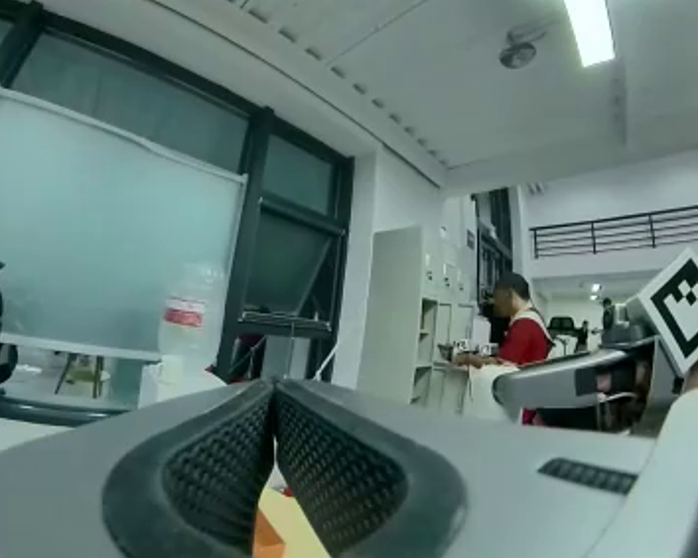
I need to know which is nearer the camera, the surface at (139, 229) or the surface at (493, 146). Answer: surface at (139, 229)
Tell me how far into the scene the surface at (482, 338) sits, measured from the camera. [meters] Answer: 2.66
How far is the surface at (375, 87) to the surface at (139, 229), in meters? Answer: 1.93
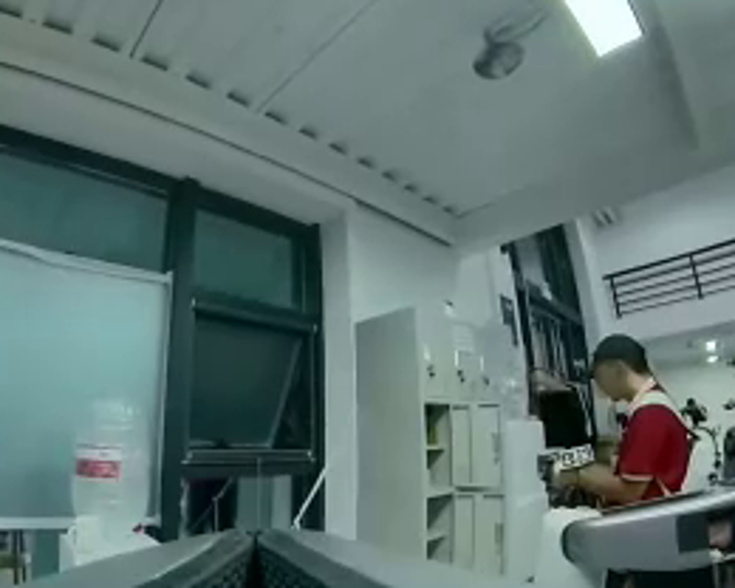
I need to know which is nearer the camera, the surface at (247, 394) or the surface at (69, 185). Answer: surface at (69, 185)
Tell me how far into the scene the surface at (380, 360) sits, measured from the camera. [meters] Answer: 2.21
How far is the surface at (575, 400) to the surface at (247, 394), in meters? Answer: 3.30
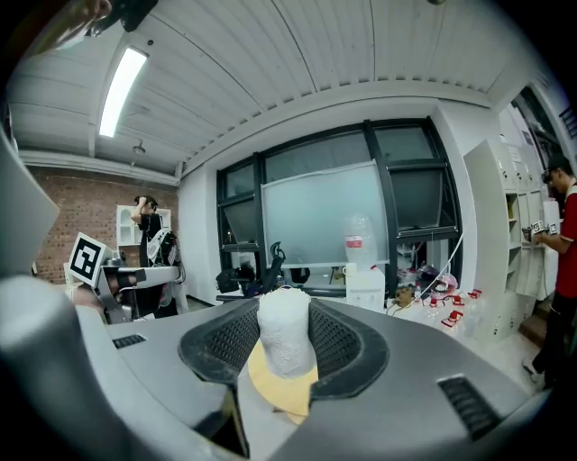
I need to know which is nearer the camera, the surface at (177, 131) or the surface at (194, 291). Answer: surface at (177, 131)
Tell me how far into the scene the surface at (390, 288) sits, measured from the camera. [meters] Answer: 1.24
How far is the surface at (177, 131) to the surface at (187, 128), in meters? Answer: 0.17
